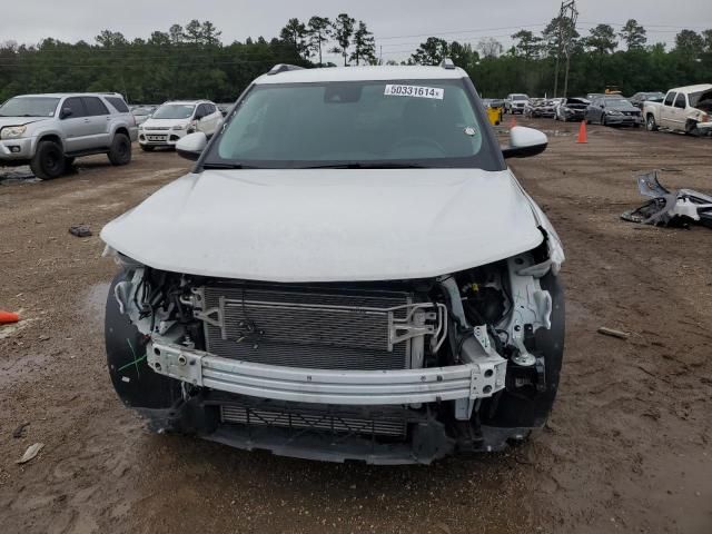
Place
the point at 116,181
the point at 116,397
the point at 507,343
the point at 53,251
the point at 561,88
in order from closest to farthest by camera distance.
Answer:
the point at 507,343 < the point at 116,397 < the point at 53,251 < the point at 116,181 < the point at 561,88

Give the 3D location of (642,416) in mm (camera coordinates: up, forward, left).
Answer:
(-853, 3225, -1633)

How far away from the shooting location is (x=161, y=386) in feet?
8.56

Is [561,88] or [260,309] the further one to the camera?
[561,88]

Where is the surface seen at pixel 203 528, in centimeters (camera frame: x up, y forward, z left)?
(-112, 242, 65)

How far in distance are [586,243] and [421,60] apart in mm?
73277

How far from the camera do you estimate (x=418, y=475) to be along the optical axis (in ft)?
8.96

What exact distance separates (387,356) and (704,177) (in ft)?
39.0

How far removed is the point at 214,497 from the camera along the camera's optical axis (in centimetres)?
260

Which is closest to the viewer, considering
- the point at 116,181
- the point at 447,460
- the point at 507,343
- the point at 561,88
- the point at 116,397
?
the point at 507,343

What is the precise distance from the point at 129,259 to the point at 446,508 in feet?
5.99

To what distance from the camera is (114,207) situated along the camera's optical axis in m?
9.51

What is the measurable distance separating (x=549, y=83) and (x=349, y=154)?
80.4m

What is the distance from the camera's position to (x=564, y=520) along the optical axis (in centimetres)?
245

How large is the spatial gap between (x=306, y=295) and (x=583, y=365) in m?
2.36

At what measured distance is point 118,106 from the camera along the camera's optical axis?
599 inches

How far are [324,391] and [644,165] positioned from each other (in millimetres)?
13970

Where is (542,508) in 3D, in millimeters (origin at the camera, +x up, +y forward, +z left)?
(-1078, 2520, -830)

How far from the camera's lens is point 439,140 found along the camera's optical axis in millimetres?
3475

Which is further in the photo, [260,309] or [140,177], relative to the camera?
[140,177]

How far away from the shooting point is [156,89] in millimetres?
78438

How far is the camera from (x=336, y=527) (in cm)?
242

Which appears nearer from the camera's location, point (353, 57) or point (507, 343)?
point (507, 343)
